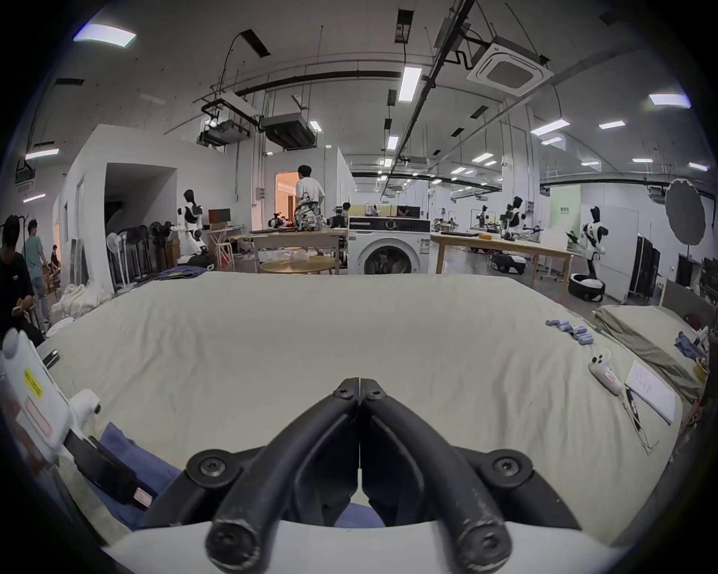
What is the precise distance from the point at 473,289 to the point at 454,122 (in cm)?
914.6

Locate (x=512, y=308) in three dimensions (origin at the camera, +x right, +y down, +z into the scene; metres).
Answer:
(0.533, 0.074, 0.612)

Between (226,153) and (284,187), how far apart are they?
7.194 feet

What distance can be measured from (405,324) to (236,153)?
689.5 cm

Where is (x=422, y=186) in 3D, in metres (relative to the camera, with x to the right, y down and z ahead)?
(2.423, -3.860, 7.369)

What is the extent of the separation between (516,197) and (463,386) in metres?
4.53

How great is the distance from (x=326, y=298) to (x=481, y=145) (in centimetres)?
897.3

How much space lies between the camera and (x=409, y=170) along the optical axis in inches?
297.14

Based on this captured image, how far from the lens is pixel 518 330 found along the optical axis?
1.554 feet

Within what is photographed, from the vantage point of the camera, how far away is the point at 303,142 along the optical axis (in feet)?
16.62

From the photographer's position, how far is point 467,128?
648.8 centimetres

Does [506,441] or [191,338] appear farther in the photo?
[191,338]

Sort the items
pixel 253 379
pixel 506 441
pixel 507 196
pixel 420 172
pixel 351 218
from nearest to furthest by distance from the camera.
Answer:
pixel 506 441
pixel 253 379
pixel 351 218
pixel 507 196
pixel 420 172

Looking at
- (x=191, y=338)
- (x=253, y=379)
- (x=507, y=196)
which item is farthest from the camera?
(x=507, y=196)

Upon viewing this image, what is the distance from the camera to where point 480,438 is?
214 mm

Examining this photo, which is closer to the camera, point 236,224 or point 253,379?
point 253,379

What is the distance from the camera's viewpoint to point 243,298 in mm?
683

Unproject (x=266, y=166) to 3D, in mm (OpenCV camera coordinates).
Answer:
(-2882, -3763, 5574)

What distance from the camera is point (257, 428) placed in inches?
9.32

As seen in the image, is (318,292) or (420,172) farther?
(420,172)

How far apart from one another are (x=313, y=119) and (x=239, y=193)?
436.6cm

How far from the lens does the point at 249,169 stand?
4977 millimetres

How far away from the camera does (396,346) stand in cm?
44.4
